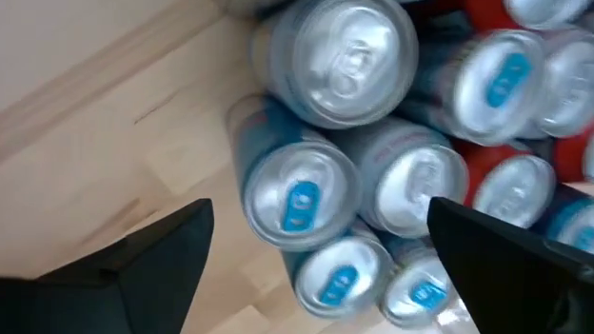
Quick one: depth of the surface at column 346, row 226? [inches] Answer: 6.1 inches from the camera.
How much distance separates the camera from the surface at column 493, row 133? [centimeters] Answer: Maybe 15.5 centimeters.
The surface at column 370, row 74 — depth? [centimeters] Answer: Approximately 13.9 centimeters.
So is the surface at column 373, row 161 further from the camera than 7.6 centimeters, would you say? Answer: Yes.
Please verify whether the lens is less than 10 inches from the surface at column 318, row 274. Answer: Yes.
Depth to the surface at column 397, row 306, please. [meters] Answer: About 0.179 meters from the camera.
